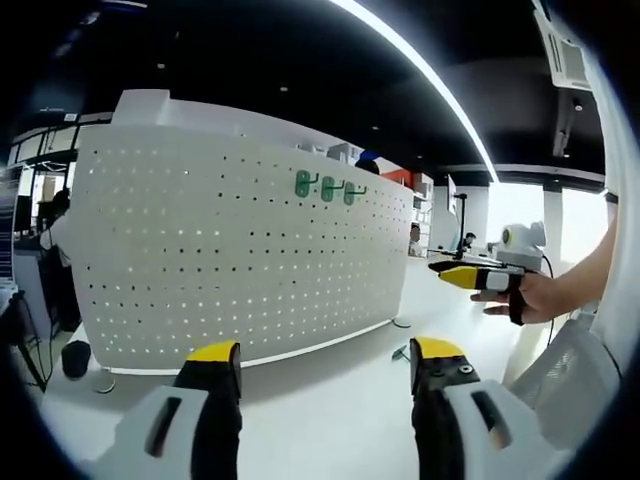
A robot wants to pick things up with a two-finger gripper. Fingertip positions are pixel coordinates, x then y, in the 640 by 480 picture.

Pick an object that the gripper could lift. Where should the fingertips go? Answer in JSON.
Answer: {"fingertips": [[389, 352], [412, 357]]}

